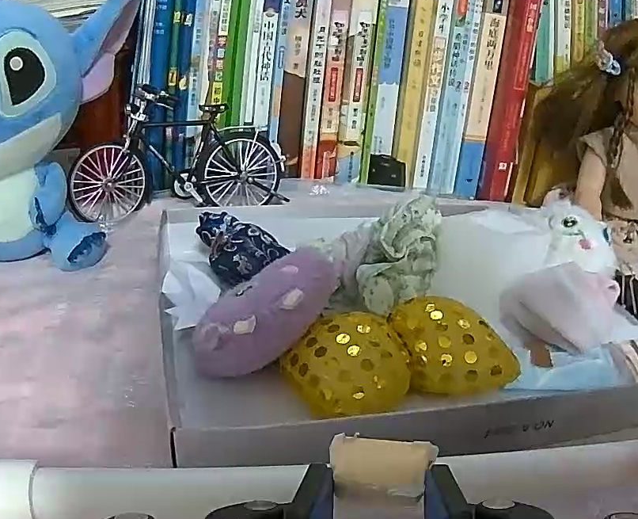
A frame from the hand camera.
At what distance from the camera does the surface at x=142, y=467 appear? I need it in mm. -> 234 mm
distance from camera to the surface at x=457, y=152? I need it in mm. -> 582 mm
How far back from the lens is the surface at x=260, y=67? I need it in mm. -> 508 mm
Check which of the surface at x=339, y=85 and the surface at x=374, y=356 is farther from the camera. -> the surface at x=339, y=85
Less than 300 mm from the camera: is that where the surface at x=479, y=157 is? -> no
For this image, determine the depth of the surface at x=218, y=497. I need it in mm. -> 176 mm
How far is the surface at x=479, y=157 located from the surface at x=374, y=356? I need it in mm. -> 378 mm
